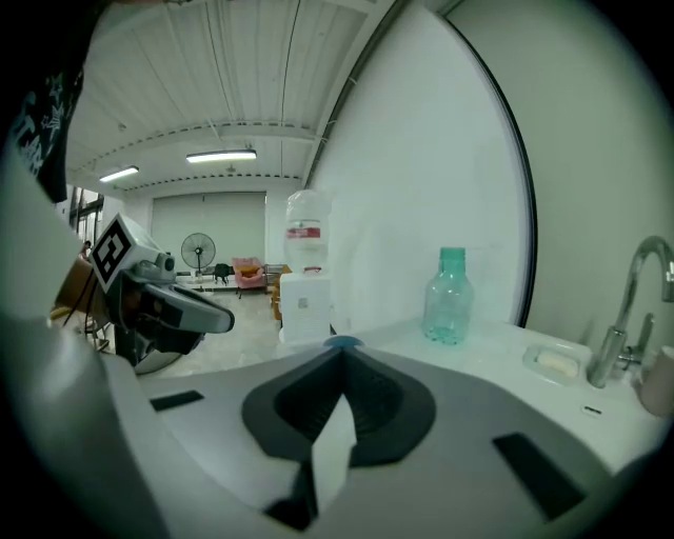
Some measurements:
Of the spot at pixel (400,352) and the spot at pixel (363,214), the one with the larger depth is the spot at pixel (363,214).
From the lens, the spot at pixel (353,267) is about 49.3 inches away.
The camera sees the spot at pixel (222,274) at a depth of 128.3 inches.
